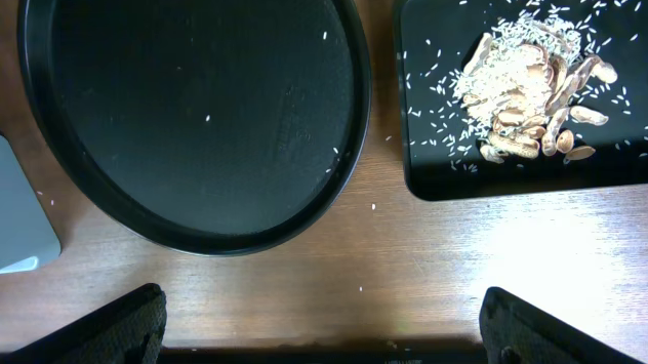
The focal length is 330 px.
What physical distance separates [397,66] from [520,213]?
197 millimetres

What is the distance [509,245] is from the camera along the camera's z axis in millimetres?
355

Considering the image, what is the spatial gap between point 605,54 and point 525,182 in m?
0.12

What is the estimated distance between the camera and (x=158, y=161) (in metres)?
0.38

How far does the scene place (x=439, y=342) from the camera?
409mm

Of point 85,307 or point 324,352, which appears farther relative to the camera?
point 85,307

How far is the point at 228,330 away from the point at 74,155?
293 mm

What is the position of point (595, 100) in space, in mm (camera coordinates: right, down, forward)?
(240, -72, 294)

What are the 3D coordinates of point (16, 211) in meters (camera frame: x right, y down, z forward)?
(-0.373, 0.036, 0.397)

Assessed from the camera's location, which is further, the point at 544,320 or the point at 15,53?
the point at 15,53

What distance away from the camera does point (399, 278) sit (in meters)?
0.39

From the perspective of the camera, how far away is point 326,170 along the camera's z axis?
0.35m

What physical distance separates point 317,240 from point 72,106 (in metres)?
0.32

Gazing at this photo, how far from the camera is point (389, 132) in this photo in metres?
0.33

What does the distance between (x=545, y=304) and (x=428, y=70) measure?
0.29 meters

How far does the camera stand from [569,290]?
36.2 centimetres

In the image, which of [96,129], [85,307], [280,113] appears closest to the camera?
[280,113]

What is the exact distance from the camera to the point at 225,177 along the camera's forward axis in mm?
371

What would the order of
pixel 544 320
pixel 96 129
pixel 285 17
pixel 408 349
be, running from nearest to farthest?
pixel 544 320
pixel 285 17
pixel 96 129
pixel 408 349

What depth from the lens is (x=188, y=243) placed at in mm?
396

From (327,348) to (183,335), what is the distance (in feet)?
0.68

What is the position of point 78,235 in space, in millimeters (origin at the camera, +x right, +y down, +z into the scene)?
(-325, 71, 435)

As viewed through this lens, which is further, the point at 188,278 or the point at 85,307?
the point at 85,307
